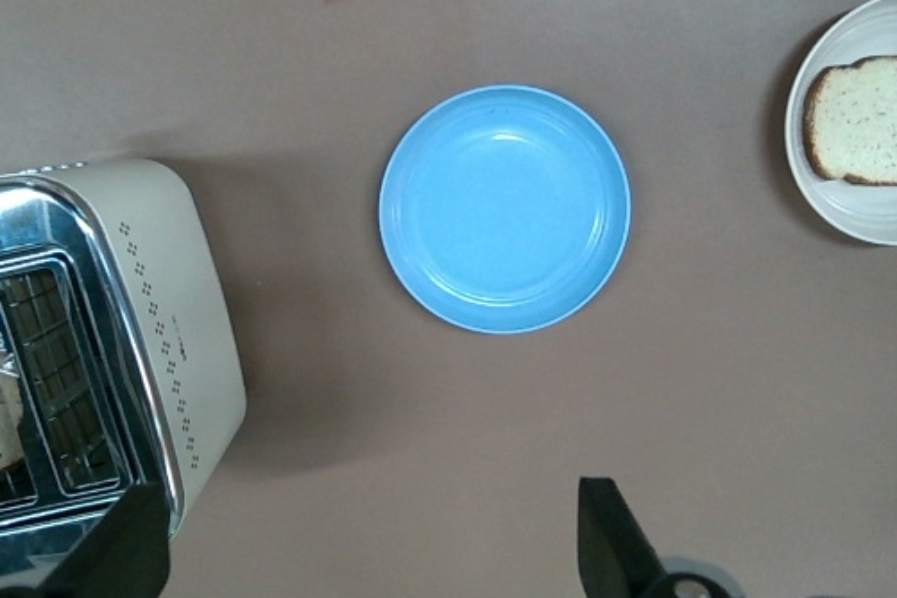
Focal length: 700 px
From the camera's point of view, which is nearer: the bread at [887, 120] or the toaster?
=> toaster
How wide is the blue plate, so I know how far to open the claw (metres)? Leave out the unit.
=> 0.199
